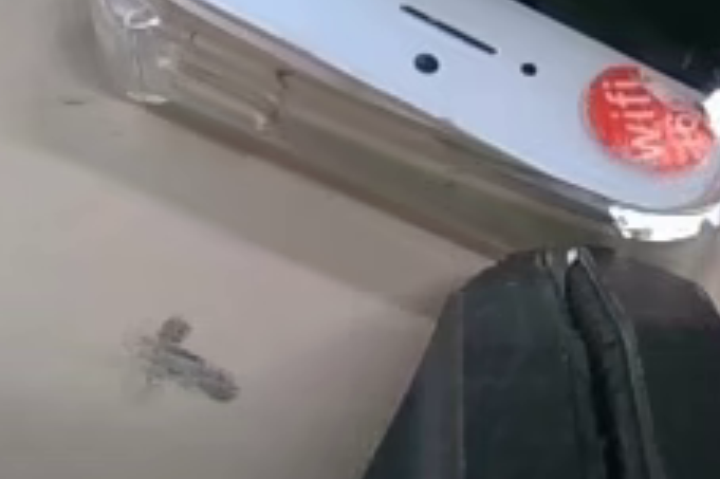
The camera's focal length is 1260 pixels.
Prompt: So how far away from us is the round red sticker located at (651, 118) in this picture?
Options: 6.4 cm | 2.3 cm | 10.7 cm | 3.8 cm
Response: 10.7 cm

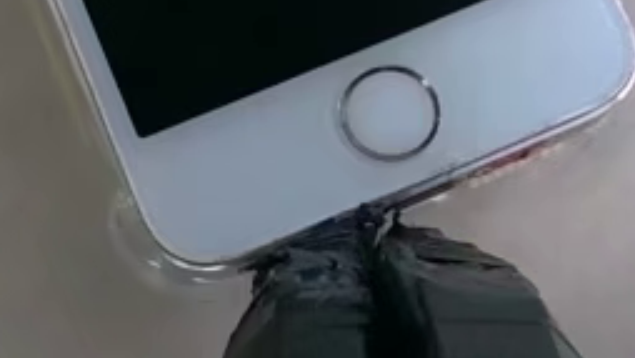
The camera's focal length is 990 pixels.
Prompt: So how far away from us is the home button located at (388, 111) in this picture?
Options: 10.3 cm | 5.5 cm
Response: 10.3 cm

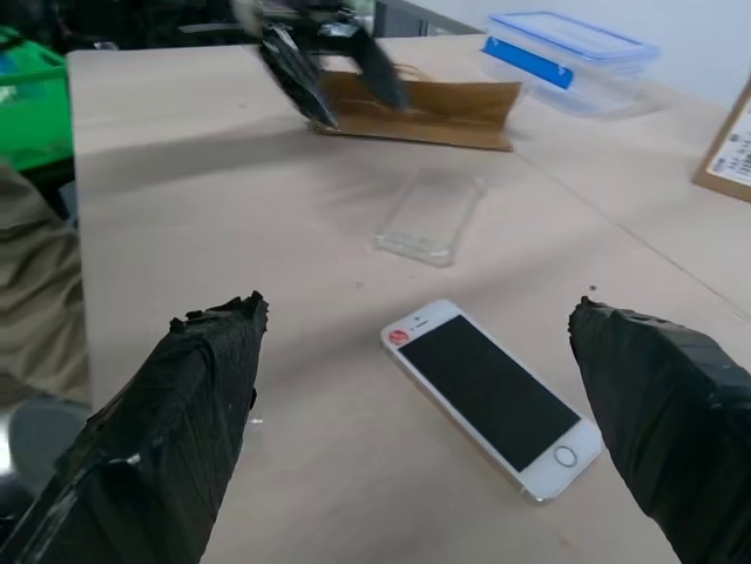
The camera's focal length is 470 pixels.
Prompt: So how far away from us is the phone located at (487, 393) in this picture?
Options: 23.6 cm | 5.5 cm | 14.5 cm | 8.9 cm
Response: 23.6 cm

